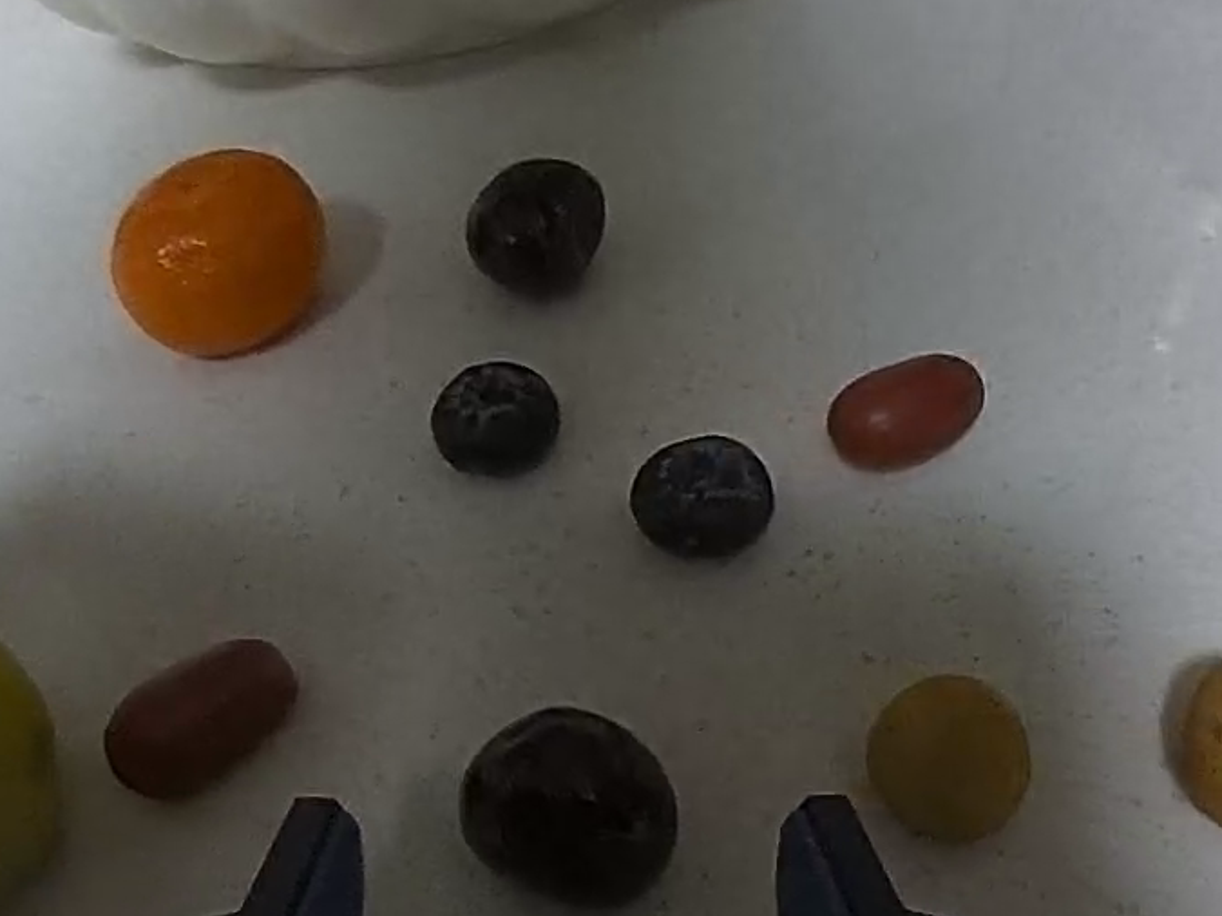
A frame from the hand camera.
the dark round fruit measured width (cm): 3
